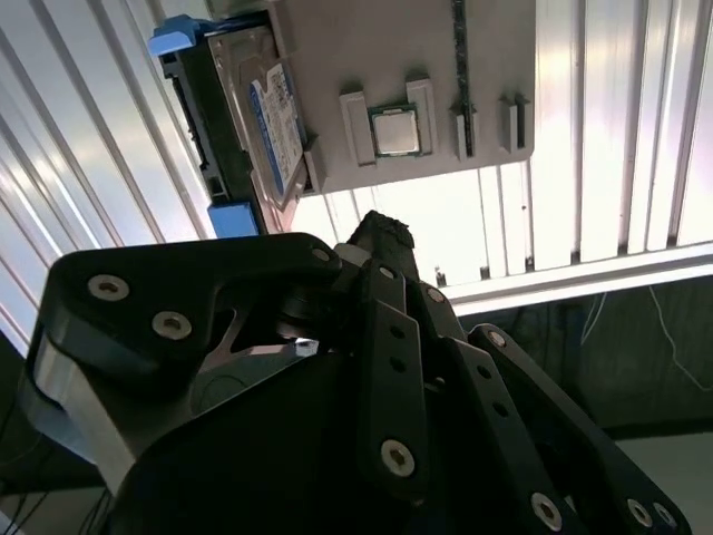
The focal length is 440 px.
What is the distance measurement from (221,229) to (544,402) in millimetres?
158

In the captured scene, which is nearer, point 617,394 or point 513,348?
point 513,348

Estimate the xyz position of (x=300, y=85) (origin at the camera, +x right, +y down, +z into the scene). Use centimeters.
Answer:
(-3.9, -12.8, 31.5)

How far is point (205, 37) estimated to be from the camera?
0.17m

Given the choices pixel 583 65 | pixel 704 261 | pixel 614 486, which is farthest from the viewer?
pixel 704 261

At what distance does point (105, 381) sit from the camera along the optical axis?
71 mm

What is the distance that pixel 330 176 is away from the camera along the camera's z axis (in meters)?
0.35

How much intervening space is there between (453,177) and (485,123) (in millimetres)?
50

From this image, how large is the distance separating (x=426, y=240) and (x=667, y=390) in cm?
173.0

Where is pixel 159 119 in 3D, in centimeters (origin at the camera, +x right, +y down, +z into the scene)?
(-15.2, -11.2, 34.1)

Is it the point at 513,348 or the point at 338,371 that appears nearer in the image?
the point at 338,371

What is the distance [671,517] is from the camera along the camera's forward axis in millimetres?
83

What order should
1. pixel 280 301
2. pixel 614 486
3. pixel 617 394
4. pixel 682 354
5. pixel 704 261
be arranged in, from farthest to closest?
pixel 617 394, pixel 682 354, pixel 704 261, pixel 280 301, pixel 614 486

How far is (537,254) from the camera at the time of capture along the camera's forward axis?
0.39 meters

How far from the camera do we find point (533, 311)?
143.0cm

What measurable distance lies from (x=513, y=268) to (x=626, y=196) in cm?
10.7

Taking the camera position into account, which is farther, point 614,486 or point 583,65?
point 583,65

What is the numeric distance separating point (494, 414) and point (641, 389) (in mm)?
1912

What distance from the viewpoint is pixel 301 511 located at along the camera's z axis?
0.06 meters

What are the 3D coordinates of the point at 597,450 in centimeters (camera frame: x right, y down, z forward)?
(5.1, 3.9, 9.2)

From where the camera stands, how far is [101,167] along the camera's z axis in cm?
36.2

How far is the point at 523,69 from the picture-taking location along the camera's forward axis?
0.31 metres

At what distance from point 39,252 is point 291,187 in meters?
0.30
